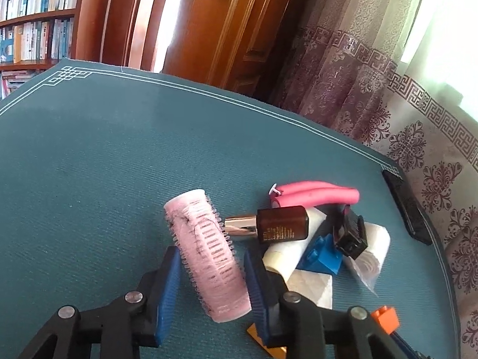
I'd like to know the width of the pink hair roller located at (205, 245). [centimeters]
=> About 2.7cm.
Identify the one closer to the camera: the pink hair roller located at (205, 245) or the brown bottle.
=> The pink hair roller.
